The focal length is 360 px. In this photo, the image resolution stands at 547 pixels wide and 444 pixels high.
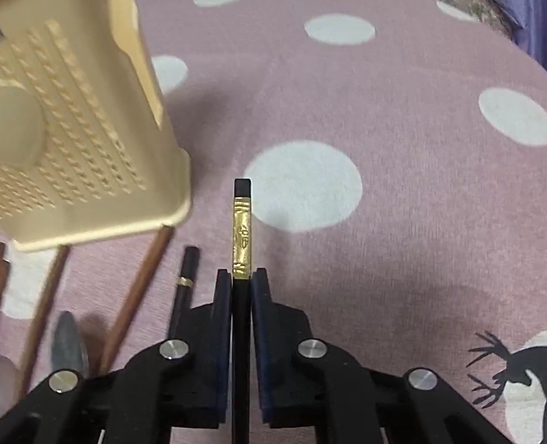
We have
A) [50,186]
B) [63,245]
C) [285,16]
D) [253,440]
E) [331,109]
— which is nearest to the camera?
[253,440]

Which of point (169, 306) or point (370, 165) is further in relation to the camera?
point (370, 165)

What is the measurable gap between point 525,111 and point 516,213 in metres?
0.110

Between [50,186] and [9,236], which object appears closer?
[50,186]

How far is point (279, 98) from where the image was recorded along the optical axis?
0.846ft

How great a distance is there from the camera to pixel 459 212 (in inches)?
7.37

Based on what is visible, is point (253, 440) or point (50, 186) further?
point (50, 186)

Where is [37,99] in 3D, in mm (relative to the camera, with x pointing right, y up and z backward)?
(-95, 48, -116)

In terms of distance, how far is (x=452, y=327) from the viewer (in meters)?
0.153

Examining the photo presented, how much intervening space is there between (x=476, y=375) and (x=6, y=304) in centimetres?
26.8

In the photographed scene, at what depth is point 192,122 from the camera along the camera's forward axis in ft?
0.827

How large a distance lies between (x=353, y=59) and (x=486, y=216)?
0.175 meters

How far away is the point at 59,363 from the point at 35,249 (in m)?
0.096

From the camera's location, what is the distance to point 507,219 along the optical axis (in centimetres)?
18.0

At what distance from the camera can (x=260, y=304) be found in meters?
0.103

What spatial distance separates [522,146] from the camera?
0.209 meters

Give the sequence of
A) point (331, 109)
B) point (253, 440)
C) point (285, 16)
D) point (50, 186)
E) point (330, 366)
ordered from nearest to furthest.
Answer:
1. point (330, 366)
2. point (253, 440)
3. point (50, 186)
4. point (331, 109)
5. point (285, 16)

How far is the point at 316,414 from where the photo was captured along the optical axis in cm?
7.2

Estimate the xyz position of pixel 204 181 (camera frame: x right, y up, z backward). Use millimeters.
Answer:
(-43, 25, -219)

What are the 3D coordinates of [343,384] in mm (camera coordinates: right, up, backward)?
(16, -35, -71)

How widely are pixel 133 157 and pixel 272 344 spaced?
0.113 m

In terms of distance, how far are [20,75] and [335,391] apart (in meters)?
0.147

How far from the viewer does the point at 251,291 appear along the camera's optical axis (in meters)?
0.115
